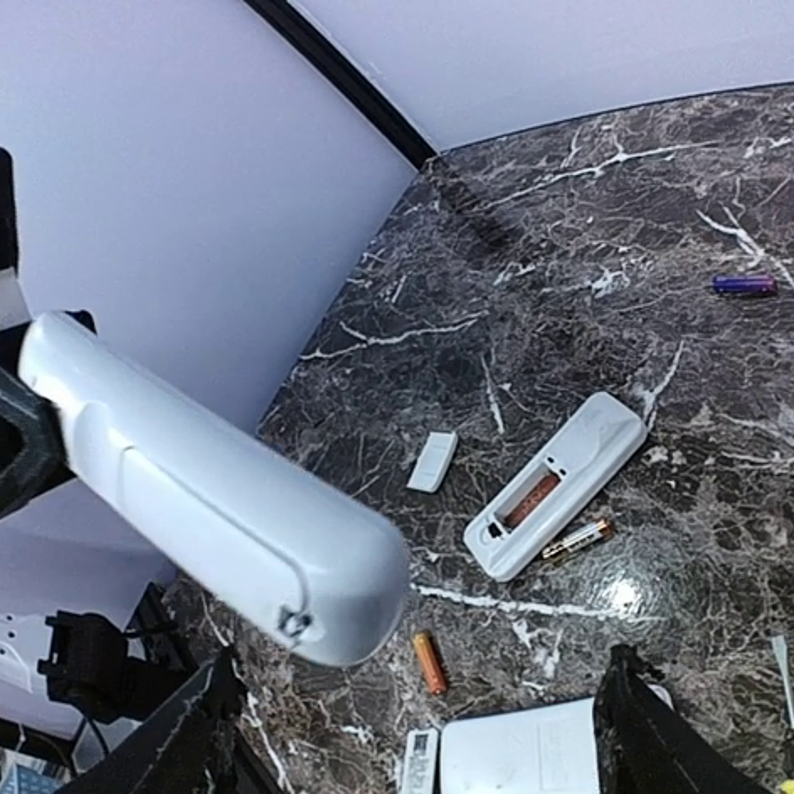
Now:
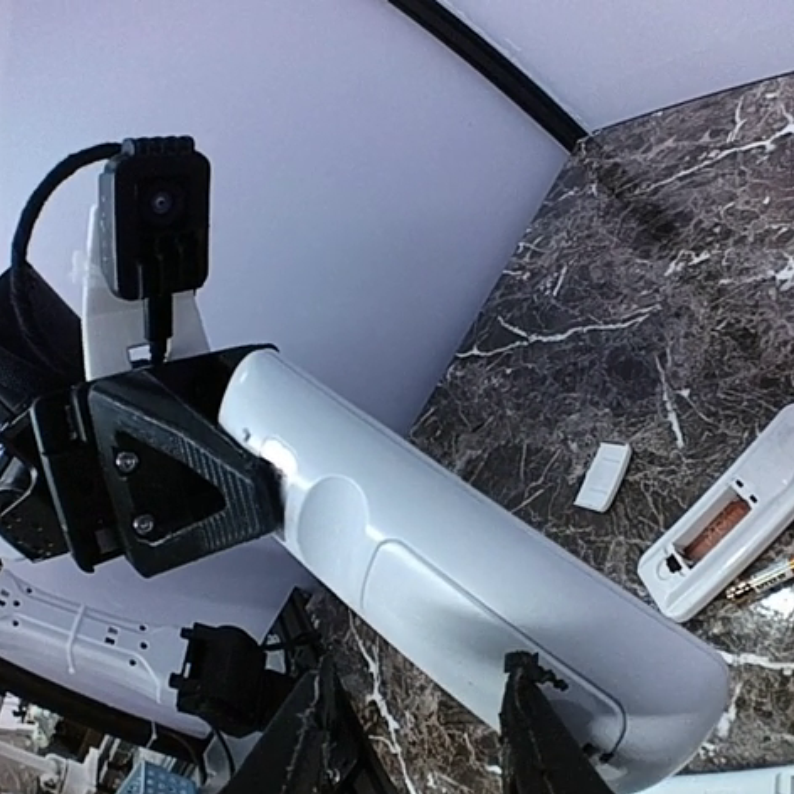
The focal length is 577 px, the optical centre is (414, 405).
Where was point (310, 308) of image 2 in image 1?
[165, 309]
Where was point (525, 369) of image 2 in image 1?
[364, 369]
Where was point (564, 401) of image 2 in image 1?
[398, 396]
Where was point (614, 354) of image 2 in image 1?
[445, 354]
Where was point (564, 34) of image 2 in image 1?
[422, 61]
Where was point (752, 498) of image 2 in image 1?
[562, 472]
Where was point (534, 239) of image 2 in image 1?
[377, 250]
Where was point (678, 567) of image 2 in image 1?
[499, 533]
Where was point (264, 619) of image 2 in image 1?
[123, 612]
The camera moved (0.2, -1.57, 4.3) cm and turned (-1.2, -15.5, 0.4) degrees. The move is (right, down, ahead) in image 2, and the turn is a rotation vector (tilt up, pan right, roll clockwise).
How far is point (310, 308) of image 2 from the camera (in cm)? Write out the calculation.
Same point in image 1: (165, 309)
Lens distortion: too large to triangulate
Depth ≈ 64.6 cm
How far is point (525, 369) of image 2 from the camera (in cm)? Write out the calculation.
Same point in image 1: (364, 369)
Lens distortion: small
With the camera's turn undone = (364, 369) rotated by (1.2, 15.5, -0.4) degrees = (521, 356)
Disparity in y = 356 - 369 = -13 px
Pixels from centre = 356 - 405 = -49 px
Depth = (focal length * move down - pixels from centre * move ahead) / disparity = (577 * (-1.57) - (-49) * 4.3) / (-13) = (-905.89 - (-210.7)) / (-13) = -695.19 / (-13) = 53.5 cm
